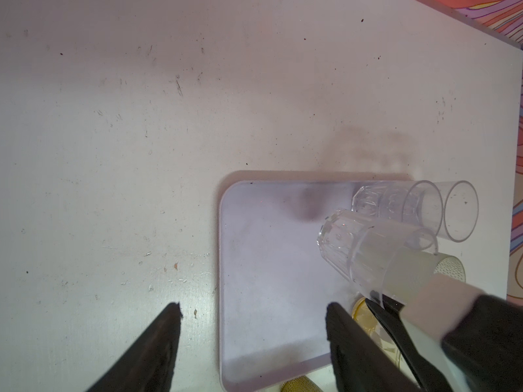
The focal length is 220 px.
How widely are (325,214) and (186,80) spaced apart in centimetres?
25.6

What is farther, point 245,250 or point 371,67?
point 371,67

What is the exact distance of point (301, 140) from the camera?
1.044ft

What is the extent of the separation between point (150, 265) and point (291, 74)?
11.52 inches

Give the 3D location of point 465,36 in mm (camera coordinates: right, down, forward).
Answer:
(413, -303, 458)

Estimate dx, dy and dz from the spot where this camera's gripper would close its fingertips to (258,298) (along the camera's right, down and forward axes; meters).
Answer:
(-0.001, 0.081, 0.209)

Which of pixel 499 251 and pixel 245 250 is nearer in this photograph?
pixel 245 250

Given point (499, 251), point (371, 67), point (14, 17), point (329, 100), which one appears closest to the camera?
point (14, 17)

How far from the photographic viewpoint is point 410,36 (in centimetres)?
39.5

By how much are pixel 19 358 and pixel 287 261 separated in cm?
30.3

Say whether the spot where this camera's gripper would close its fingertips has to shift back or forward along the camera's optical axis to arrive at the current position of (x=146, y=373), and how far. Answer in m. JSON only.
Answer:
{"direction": "back", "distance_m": 0.027}

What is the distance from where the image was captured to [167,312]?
86mm

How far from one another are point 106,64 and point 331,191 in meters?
0.319

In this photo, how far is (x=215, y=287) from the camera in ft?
0.921

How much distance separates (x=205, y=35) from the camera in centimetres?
25.6

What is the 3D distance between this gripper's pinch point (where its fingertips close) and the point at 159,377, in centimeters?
3.8

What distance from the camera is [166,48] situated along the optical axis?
24.1cm

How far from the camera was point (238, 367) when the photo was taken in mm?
299

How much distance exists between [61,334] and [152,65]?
283mm

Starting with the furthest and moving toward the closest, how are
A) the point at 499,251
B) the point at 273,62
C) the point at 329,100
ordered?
1. the point at 499,251
2. the point at 329,100
3. the point at 273,62

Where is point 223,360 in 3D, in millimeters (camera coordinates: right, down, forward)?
(-51, 203, 289)

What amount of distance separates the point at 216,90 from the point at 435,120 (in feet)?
1.401

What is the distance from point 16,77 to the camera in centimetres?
19.3

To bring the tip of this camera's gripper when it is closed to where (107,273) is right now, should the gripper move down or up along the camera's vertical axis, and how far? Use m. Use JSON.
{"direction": "down", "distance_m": 0.029}

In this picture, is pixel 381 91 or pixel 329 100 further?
pixel 381 91

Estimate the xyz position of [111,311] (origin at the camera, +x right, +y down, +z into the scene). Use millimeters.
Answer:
(-166, 119, 236)

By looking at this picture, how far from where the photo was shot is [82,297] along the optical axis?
0.736 ft
